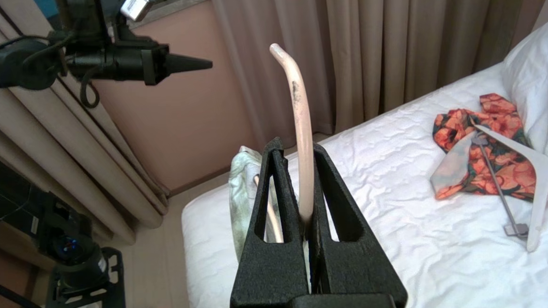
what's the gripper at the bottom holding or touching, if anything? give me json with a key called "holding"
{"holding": "a pale, curved stick-like piece that looks like part of a hanger"}
Assess if the orange-and-black garment at pixel <513, 172> is at a larger distance from the camera than the spot at pixel <328, 128>.
no
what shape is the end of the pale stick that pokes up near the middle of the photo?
it bends over to one side in a rounded hook.
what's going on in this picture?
a black gripper reaches over a white bed with some clothes and hangers on it, with curtains behind and another robot arm off to the left.
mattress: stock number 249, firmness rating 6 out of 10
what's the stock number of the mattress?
the mattress's stock number is 249.
